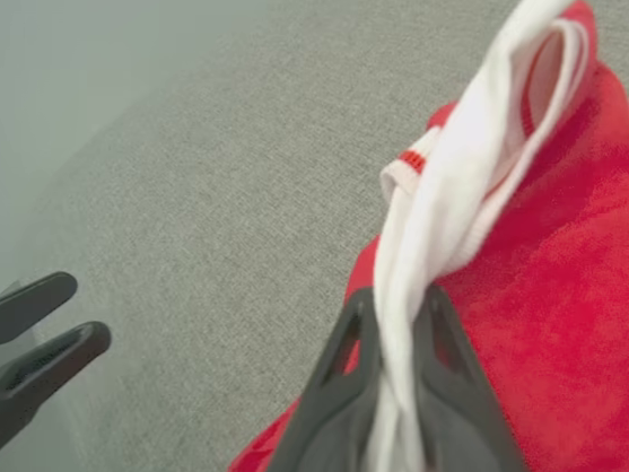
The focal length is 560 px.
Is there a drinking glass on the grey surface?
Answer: No, there isn't.
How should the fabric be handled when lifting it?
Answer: Grip a fold firmly and lift slowly.
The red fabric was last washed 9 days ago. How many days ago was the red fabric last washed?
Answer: 9 days ago.
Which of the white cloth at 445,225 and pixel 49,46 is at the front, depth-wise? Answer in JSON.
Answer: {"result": "white cloth at 445,225"}
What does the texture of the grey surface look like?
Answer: Finely speckled.
